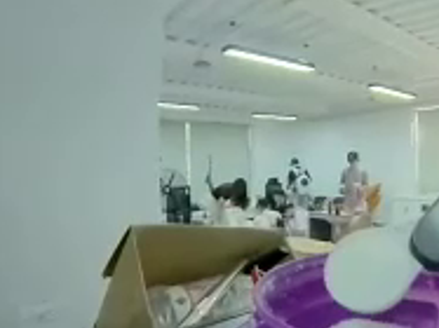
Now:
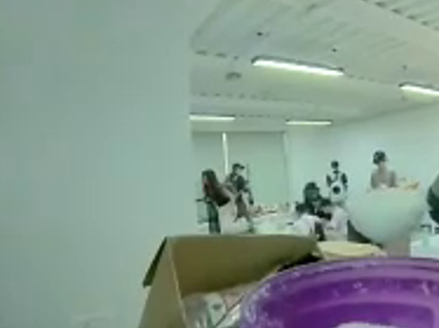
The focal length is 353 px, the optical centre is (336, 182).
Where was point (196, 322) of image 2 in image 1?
[159, 317]
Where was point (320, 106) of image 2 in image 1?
[287, 101]
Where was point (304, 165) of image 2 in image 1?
[266, 159]
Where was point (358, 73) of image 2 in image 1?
[328, 71]
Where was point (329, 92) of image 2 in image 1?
[298, 87]
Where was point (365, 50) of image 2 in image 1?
[337, 48]
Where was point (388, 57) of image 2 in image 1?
[360, 56]
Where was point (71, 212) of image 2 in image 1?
[29, 195]
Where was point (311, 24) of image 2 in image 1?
[285, 17]
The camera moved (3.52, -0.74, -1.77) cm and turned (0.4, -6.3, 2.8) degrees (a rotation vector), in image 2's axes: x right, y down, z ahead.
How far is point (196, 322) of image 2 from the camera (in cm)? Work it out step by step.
Match in image 1: (159, 317)
Lens distortion: too large to triangulate
Estimated depth ≈ 87.9 cm
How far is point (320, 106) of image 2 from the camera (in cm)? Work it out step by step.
Match in image 1: (287, 101)
Lens distortion: small
Corrected for the turn = (287, 101) rotated by (-0.4, 6.3, -2.8) degrees = (322, 106)
Disparity in x = 322 - 320 = 2 px, too small to triangulate
Estimated depth ≈ 490.8 cm
